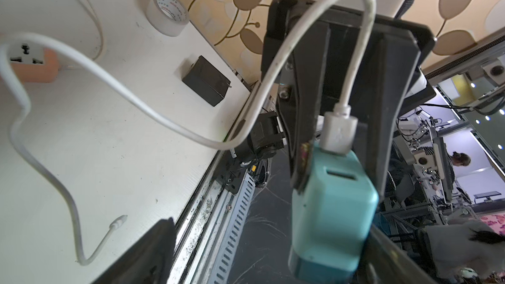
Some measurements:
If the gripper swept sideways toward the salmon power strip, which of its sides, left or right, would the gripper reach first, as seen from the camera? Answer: right
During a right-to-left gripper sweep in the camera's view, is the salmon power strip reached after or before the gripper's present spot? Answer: after
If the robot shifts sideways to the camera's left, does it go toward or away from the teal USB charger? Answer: away from
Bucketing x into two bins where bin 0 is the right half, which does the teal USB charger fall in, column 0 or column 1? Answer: column 0
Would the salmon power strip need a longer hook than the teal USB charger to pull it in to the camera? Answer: yes
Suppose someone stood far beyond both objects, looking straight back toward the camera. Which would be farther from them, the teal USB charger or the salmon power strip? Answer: the teal USB charger
